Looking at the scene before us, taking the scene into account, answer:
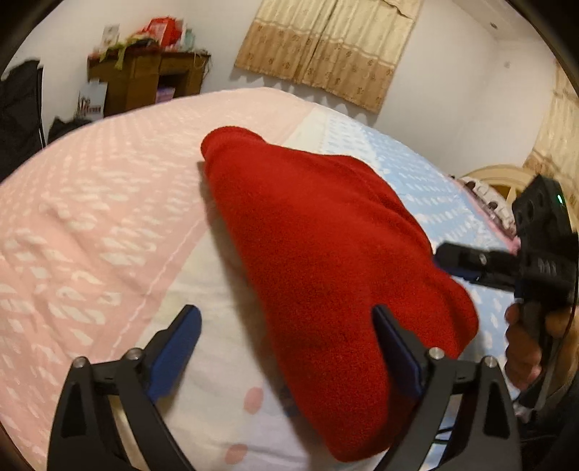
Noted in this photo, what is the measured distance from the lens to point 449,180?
0.855 meters

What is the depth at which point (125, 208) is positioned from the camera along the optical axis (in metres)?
0.137

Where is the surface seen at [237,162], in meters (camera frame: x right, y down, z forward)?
(-0.032, -0.058, 0.141)

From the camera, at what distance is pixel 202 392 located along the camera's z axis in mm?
80

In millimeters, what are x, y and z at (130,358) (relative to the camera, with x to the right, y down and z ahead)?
(-57, 41, 60)

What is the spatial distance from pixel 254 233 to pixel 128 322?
8.2cm

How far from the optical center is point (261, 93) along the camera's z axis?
0.745m

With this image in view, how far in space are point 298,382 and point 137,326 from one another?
0.272 feet

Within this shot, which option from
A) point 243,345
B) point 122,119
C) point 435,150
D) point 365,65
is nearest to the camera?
point 243,345

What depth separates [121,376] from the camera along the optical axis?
50mm

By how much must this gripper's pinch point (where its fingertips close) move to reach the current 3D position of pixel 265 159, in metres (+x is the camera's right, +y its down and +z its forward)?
(-0.013, -0.097, 0.018)

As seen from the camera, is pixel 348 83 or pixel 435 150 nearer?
pixel 348 83

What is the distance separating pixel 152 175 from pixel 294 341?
18.6cm

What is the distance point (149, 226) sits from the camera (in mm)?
134

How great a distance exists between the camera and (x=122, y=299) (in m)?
0.095

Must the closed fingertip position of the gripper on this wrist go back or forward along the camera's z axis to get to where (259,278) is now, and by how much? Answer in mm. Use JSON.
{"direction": "back", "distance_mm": 28}

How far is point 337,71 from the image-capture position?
1.547m

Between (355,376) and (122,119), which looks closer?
(355,376)

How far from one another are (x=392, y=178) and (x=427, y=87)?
2124mm

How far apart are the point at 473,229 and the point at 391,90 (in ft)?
6.394

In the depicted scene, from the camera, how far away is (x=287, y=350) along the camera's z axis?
3.44 inches

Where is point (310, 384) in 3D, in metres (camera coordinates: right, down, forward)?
(0.011, 0.056, 0.078)

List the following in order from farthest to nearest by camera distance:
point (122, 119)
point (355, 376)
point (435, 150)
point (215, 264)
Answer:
1. point (435, 150)
2. point (122, 119)
3. point (215, 264)
4. point (355, 376)

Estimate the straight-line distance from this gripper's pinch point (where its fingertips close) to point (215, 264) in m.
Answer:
0.048

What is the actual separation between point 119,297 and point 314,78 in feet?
7.499

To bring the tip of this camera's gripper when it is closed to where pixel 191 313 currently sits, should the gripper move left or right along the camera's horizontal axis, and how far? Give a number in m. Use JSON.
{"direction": "left", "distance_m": 0.043}

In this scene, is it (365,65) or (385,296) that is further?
(365,65)
